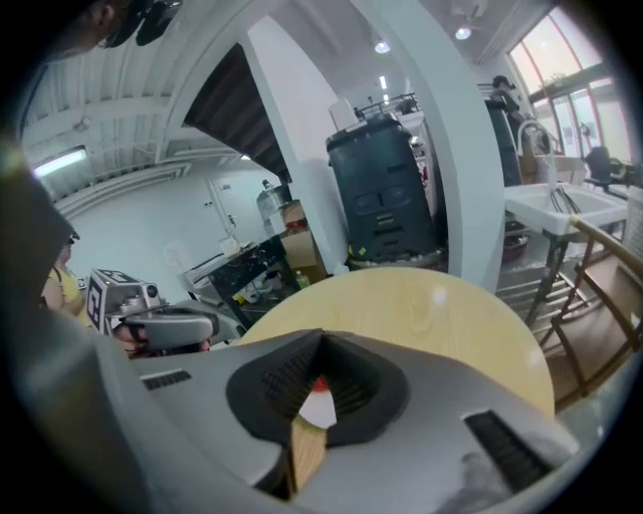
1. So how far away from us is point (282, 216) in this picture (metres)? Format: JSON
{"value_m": 1.642}
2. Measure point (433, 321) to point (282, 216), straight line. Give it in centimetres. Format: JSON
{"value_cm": 165.1}
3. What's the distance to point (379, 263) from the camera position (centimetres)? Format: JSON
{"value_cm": 102.4}
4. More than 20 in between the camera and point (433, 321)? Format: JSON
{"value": false}
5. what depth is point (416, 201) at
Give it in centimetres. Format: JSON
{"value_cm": 80.3}
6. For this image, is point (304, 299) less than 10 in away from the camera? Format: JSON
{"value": false}
